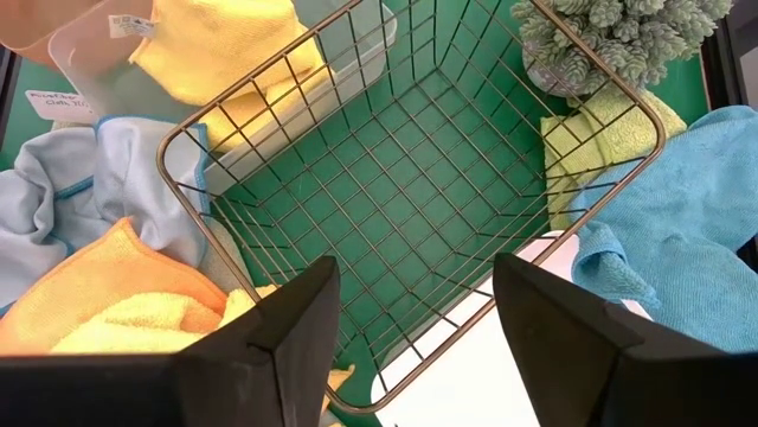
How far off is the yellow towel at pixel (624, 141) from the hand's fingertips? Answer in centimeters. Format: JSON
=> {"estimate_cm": 32.9}
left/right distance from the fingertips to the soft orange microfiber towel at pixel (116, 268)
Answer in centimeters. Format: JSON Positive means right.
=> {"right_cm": -21.2}
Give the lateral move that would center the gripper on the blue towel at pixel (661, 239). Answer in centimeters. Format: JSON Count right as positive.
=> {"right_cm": 23.4}
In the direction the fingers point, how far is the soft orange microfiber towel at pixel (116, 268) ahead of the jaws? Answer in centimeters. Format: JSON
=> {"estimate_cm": 16.4}
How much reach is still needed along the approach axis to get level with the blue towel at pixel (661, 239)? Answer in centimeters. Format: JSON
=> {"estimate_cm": 20.4}
